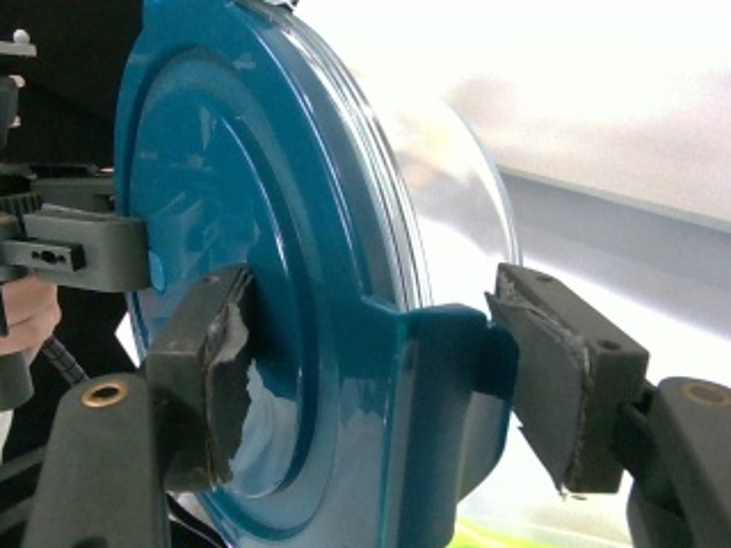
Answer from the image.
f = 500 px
The nearer to the camera, of the point at 713,375 and the point at 327,466, is the point at 327,466.
The point at 145,412 appears at a camera distance of 5.8 cm.
From the camera, the point at 357,35 is more distant than the point at 613,165 by 16.6 cm.
The point at 298,270 has a depth from the camera of 8.0 cm.
The point at 71,58 has a depth from the camera of 97.4 cm.
The point at 357,35 and the point at 145,412 sit about 42.0 cm from each other.
